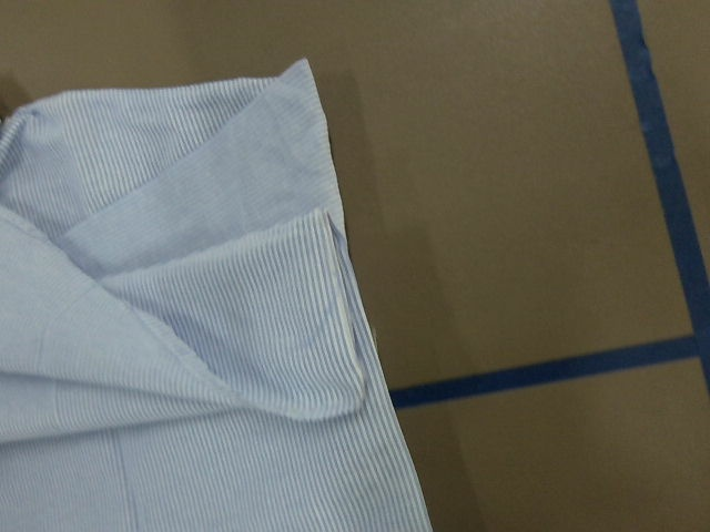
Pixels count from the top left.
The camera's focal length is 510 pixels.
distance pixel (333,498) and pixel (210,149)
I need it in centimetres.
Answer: It comes to 17.2 centimetres.
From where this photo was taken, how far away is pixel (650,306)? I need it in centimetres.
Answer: It's about 21.0 centimetres away.
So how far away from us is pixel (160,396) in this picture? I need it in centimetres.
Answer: Close to 23.8 centimetres.
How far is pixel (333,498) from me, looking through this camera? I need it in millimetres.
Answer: I'd say 227 millimetres.
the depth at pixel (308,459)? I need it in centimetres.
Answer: Its depth is about 22.9 centimetres.
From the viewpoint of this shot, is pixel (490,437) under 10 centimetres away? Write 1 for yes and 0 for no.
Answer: 0
